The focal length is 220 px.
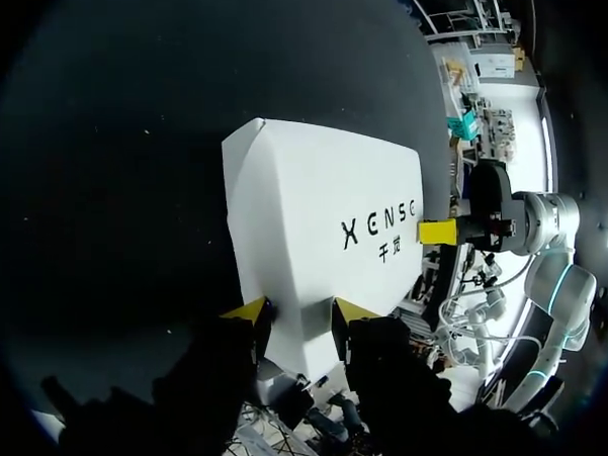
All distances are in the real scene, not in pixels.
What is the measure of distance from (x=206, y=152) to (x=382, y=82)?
0.243m

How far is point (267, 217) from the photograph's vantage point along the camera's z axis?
0.300ft

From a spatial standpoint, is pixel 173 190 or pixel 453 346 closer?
pixel 173 190

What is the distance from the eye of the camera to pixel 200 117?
9.7cm

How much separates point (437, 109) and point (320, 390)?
2263 millimetres

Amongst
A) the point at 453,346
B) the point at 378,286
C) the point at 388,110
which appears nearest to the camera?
the point at 378,286

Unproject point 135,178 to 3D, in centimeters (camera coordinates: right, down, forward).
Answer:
(-8.4, -2.4, 8.0)

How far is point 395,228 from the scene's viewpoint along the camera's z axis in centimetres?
15.5

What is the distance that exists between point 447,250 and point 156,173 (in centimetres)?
131.5

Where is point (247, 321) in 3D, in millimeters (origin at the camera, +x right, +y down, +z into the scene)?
(-23, 38, 78)

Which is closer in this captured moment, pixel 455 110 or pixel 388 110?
pixel 388 110

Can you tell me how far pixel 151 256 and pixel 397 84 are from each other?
354 millimetres

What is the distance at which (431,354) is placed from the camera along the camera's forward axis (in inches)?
62.45

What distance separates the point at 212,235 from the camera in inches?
4.50

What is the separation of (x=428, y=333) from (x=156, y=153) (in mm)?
2051

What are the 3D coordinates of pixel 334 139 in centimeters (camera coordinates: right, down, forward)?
(1.6, -4.6, 10.4)

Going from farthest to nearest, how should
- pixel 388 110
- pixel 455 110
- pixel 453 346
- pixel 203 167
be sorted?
pixel 453 346
pixel 455 110
pixel 388 110
pixel 203 167

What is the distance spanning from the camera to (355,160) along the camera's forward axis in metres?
0.116

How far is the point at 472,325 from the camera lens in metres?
0.918

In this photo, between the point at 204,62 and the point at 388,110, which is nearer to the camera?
the point at 204,62

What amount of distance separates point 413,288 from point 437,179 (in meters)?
1.788

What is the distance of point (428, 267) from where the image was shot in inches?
84.39

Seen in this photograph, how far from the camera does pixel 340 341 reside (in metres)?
0.083
